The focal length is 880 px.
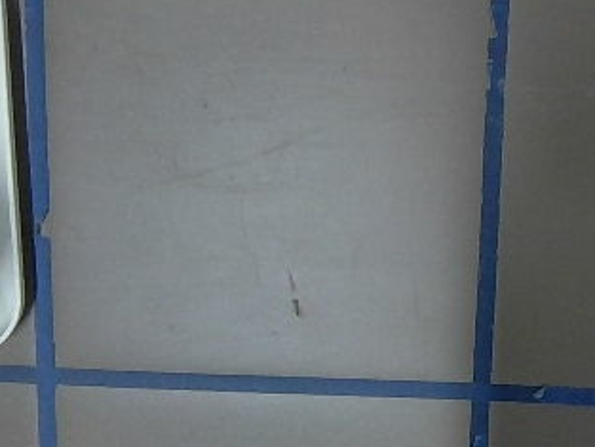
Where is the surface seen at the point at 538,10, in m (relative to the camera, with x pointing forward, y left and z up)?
(0.432, -0.122, 0.109)

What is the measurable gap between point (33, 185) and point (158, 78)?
0.090 meters

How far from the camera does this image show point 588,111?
43.8cm

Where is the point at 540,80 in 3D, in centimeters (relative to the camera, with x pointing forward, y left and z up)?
(43.9, -12.5, 7.4)

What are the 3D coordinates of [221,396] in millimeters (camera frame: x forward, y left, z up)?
(504, 41, -96)

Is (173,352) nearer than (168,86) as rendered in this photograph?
No

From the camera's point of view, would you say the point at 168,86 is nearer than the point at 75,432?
Yes

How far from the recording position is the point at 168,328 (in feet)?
1.642

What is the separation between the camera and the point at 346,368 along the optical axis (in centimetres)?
48.9

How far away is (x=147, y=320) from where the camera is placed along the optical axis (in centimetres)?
50.1

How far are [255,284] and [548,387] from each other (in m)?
0.170

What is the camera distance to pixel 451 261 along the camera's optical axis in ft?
1.531

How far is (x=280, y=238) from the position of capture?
0.479 m

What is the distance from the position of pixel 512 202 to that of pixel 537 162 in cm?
2.5

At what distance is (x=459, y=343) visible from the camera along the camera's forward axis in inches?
18.72

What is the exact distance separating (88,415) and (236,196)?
152mm

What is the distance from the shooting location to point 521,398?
0.476 metres

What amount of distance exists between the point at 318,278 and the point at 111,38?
16.5 cm

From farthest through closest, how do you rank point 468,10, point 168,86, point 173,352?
point 173,352 > point 168,86 > point 468,10

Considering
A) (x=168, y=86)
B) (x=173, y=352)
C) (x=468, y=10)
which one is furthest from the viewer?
(x=173, y=352)

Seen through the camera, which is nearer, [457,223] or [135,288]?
[457,223]

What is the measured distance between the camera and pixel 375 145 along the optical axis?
46.1 cm

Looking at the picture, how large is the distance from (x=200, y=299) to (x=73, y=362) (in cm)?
8.1
